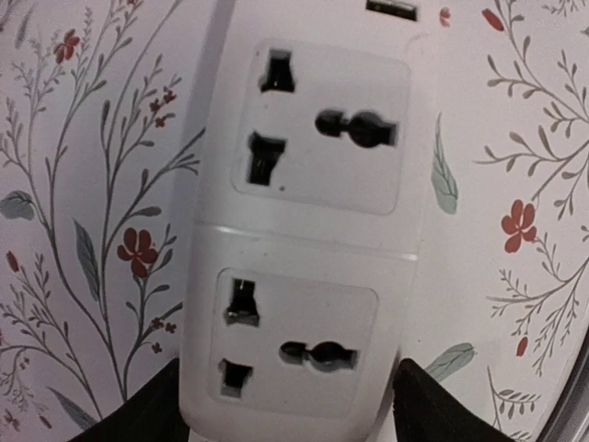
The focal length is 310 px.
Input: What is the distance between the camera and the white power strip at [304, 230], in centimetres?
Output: I'd say 6.2 cm.
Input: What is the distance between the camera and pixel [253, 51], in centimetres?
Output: I'd say 6.1 cm.
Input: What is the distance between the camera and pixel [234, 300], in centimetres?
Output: I'd say 6.4 cm.
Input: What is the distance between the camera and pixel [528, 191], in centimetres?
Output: I'd say 9.1 cm.
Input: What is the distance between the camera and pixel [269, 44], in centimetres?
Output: I'd say 6.1 cm.
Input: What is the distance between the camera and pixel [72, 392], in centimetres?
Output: I'd say 9.7 cm.
